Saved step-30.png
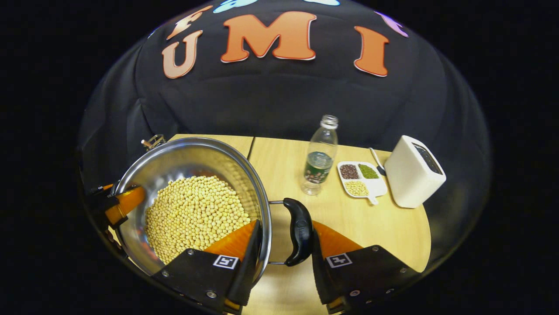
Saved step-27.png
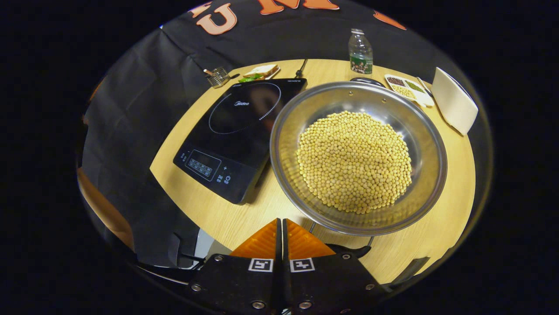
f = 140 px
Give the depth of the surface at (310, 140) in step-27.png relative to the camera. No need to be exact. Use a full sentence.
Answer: The camera is separated from the surface at (310, 140) in step-27.png by 0.22 metres.
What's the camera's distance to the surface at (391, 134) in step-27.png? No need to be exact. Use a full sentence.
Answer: The estimated depth of the surface at (391, 134) in step-27.png from the camera is 0.18 metres.
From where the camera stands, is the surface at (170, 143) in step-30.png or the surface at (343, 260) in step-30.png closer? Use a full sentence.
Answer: Checking the surface at (170, 143) in step-30.png against the surface at (343, 260) in step-30.png, the one with less depth is the surface at (343, 260) in step-30.png.
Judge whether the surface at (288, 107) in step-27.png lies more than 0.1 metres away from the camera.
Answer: Yes
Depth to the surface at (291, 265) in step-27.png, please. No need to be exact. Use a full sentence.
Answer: The surface at (291, 265) in step-27.png lies at roughly 0.06 metres from the camera.
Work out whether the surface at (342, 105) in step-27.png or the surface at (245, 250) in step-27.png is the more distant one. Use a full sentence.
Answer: From the camera's viewpoint, the farther of the surface at (342, 105) in step-27.png and the surface at (245, 250) in step-27.png is the surface at (342, 105) in step-27.png.
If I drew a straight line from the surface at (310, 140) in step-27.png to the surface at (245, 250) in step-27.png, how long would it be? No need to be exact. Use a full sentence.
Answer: The real-world distance between the surface at (310, 140) in step-27.png and the surface at (245, 250) in step-27.png is approximately 0.20 metres.
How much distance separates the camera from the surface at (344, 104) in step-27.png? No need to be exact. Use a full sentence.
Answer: From where the picture was taken, the surface at (344, 104) in step-27.png is about 0.21 metres away.
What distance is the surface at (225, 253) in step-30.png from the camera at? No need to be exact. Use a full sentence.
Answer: The surface at (225, 253) in step-30.png is at a depth of 0.08 metres.
